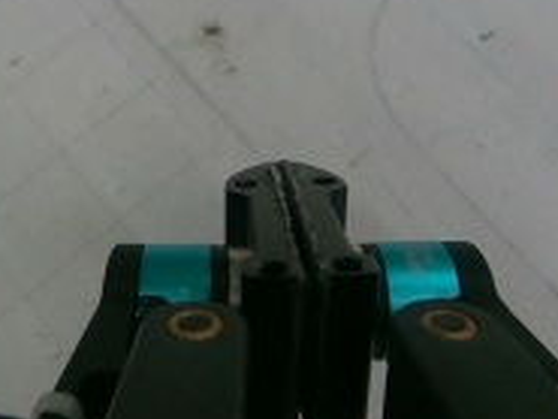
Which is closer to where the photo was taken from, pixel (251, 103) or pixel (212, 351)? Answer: pixel (212, 351)
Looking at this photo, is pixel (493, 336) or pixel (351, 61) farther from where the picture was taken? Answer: pixel (351, 61)
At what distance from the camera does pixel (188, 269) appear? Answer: around 0.084 m
